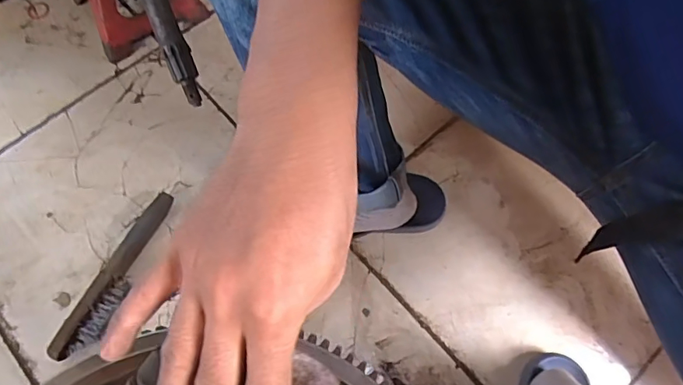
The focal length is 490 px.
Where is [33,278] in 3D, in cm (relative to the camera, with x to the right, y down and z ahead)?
(-40.7, 11.4, 65.5)

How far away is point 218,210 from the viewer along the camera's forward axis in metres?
0.213

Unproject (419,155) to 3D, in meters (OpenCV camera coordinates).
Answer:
(0.115, -0.055, 0.730)

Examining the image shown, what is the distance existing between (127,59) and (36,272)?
13.58 inches

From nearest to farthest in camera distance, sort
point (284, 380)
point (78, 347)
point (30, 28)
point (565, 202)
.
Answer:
point (284, 380)
point (78, 347)
point (565, 202)
point (30, 28)

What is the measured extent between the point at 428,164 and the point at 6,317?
0.600 m

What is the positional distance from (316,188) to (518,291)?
0.529m

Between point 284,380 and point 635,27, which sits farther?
point 635,27

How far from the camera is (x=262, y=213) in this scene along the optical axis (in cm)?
20.2

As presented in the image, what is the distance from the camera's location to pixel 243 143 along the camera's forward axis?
219 mm

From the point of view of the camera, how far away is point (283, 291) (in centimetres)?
19.7

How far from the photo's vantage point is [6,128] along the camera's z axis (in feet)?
2.402

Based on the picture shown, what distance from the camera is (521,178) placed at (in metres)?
0.717

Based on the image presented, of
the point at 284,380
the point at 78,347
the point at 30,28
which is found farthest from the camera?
the point at 30,28

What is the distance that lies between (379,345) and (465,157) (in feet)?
0.982

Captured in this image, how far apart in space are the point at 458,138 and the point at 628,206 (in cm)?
36.8

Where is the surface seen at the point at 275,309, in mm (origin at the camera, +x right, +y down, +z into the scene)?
(-26, 46, 195)

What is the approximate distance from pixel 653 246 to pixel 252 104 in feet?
1.049

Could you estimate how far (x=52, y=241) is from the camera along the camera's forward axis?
673mm

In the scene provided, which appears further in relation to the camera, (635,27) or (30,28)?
(30,28)

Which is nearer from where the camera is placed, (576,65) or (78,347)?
(576,65)

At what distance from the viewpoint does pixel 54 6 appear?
2.639 ft

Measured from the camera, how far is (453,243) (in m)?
0.687
